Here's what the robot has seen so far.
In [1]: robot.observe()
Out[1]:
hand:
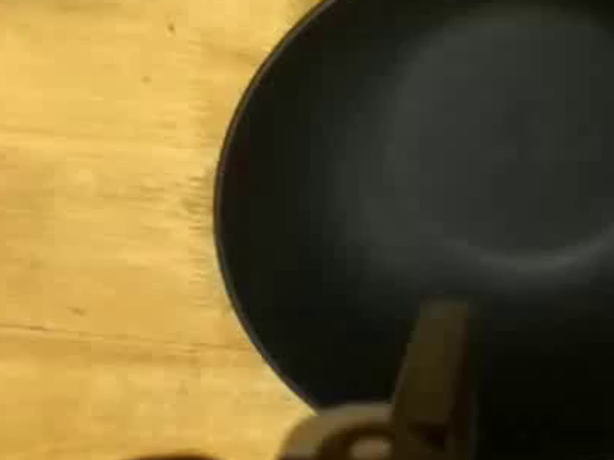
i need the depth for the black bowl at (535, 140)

35.1 centimetres

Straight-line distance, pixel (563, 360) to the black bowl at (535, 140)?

7.3 centimetres

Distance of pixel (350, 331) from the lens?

35.3 centimetres

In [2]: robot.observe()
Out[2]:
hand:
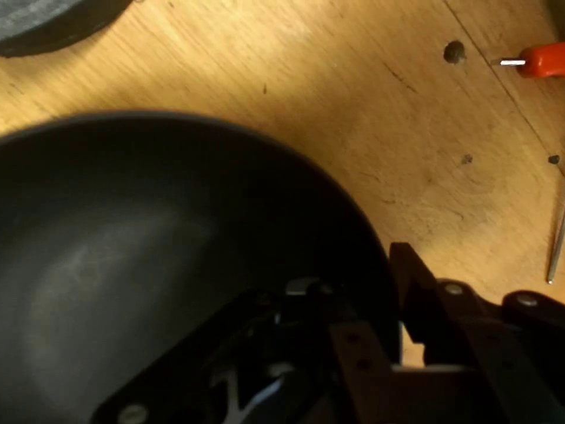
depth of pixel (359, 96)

18.6 centimetres

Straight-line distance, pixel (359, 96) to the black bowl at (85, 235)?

12.7 centimetres

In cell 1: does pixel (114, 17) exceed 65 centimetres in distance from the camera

No

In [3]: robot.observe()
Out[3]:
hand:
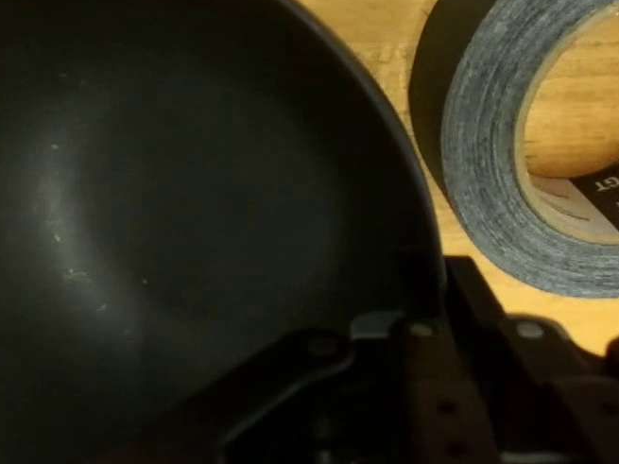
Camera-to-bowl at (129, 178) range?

19.2 centimetres

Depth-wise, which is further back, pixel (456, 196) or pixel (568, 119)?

Pixel (568, 119)

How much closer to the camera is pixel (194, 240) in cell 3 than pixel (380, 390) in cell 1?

15.3 centimetres

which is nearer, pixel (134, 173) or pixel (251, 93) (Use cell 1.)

Pixel (251, 93)

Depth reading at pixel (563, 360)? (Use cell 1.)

36.0 centimetres

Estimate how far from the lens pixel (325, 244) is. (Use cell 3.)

18.6 centimetres

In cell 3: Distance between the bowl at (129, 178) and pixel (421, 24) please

11.8 centimetres

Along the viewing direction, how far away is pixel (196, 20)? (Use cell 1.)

36.0 centimetres

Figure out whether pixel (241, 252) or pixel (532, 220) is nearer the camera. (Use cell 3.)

Pixel (241, 252)

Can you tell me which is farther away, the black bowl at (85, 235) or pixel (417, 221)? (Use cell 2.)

Pixel (417, 221)

